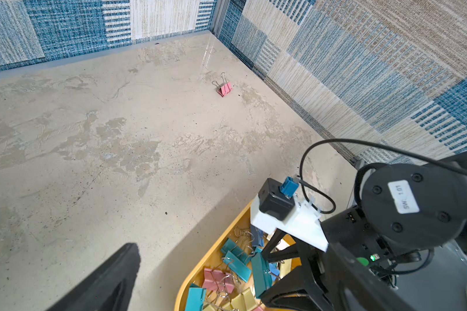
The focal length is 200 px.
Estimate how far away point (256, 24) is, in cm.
68.5
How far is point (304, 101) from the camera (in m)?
0.705
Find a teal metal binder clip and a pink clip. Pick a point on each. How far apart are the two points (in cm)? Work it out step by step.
Teal metal binder clip: pixel (261, 272), depth ~ 27.7 cm
Pink clip: pixel (218, 280), depth ~ 31.6 cm
Gap in the image plane ~ 7.3 cm
Depth gap = 31.6 - 27.7 = 3.9 cm
Straight-line distance = sqrt(gap in the image plane**2 + depth gap**2) = sqrt(7.3**2 + 3.9**2) = 8.3 cm
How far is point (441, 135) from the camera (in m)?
0.513
